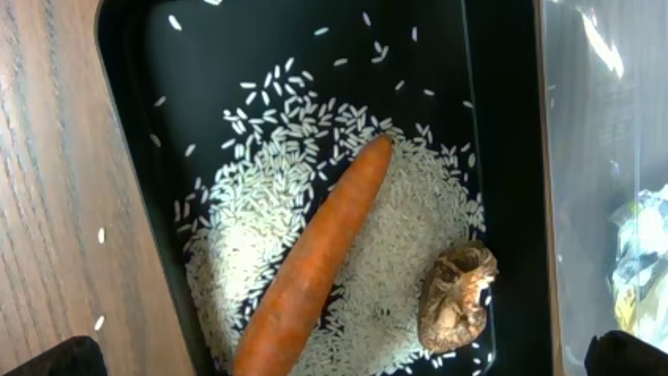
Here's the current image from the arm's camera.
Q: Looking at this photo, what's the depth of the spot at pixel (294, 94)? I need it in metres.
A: 0.238 metres.
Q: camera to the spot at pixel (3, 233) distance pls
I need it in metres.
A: 0.210 metres.
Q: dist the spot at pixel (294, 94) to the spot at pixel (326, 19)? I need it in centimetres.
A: 3.7 centimetres.
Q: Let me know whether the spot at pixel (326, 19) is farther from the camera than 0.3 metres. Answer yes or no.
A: No.
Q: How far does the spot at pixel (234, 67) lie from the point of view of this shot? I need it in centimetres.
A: 22.6 centimetres.
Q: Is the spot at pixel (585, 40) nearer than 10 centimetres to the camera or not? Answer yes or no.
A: No.
